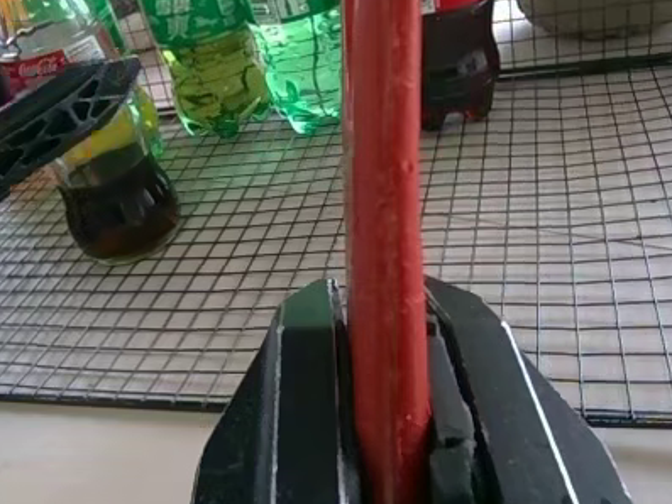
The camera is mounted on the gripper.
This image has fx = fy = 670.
Which of the spot at pixel (557, 203) and the spot at pixel (281, 420) is the camera farther from?
spot at pixel (557, 203)

How far is the spot at pixel (21, 279) from where the picture was taken? (Unit: inches) Leave out the unit.
13.0

What is the depth value of the spot at pixel (166, 281)? (Unit: inches) Leave out the unit.
12.1

Relative to the spot at pixel (295, 328), how far back does the spot at pixel (153, 342) sit? (Unit: inches) Leave out the unit.
7.7

the spot at pixel (613, 334) further than 6.6 in from cam
Yep

Find the real distance, not the image one, between the spot at pixel (281, 420) and the spot at pixel (153, 342). (Unit: inches) Leave out the unit.
8.7

